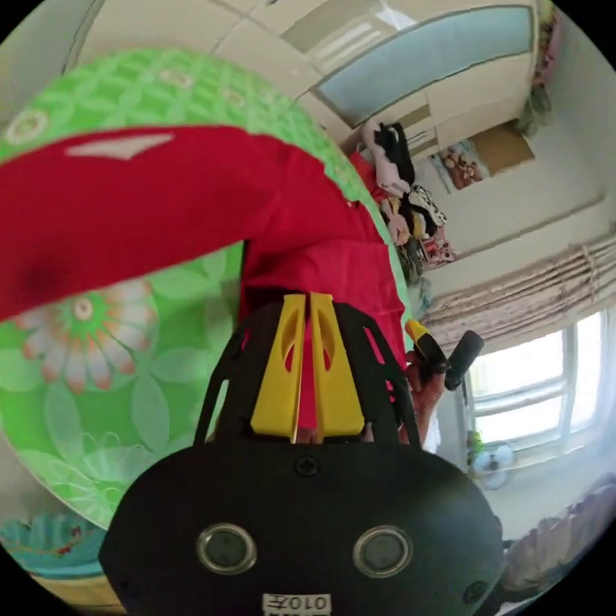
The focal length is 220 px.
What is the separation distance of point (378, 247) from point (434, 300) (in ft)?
6.707

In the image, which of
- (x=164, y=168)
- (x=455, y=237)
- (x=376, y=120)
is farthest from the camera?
(x=455, y=237)

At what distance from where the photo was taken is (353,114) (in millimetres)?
1150

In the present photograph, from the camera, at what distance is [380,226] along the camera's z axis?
1017 millimetres

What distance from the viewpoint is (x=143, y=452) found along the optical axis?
0.502ft

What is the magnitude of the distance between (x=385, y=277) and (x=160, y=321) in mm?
717

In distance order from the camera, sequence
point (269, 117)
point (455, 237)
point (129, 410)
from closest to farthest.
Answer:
point (129, 410), point (269, 117), point (455, 237)

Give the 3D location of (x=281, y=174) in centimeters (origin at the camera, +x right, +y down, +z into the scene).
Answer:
(-5.6, -29.8, 43.5)

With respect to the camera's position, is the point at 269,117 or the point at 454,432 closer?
the point at 269,117

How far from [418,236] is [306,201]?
80.19 inches

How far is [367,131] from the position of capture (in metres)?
1.252

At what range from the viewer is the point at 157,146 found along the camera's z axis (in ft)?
0.719

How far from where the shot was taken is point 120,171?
0.580 ft

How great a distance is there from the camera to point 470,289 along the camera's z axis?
2153mm

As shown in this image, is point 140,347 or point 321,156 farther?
point 321,156

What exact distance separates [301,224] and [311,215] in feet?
0.224

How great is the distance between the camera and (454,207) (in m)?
2.201

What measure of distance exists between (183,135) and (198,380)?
37.3 cm

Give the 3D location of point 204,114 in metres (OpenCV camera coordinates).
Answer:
(-0.204, -0.391, 0.306)

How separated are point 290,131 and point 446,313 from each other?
2.394m

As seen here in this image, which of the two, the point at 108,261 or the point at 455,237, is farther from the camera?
the point at 455,237

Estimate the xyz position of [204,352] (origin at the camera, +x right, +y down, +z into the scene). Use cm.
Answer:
(-12.0, 5.3, 23.7)

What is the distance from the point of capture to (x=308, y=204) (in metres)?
0.488
